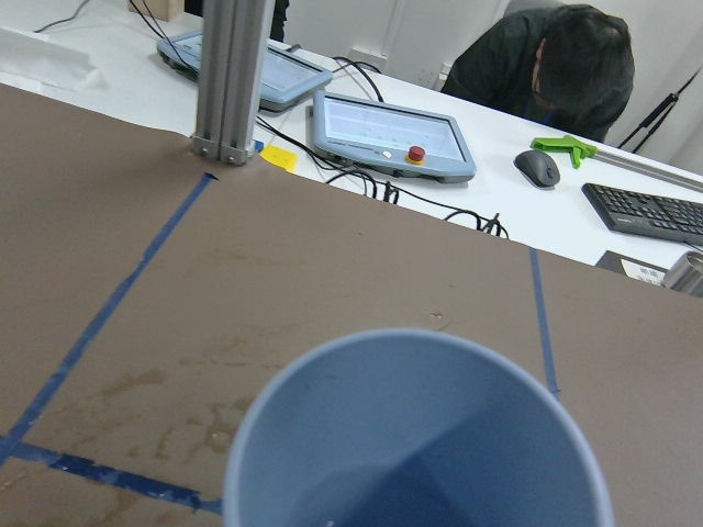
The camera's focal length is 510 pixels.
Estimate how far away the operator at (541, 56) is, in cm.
134.1
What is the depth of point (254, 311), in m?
0.45
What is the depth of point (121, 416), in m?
0.35
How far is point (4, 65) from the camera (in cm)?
82.7
